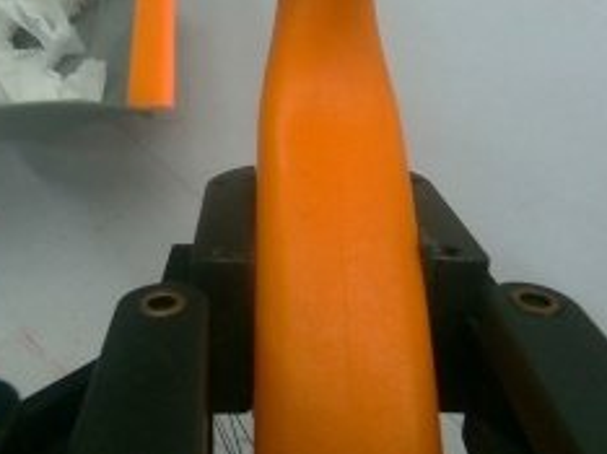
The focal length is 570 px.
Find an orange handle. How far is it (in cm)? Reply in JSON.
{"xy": [346, 382], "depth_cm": 6.9}
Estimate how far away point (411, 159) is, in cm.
25.2
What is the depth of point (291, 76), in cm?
9.4
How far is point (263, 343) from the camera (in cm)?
7.5
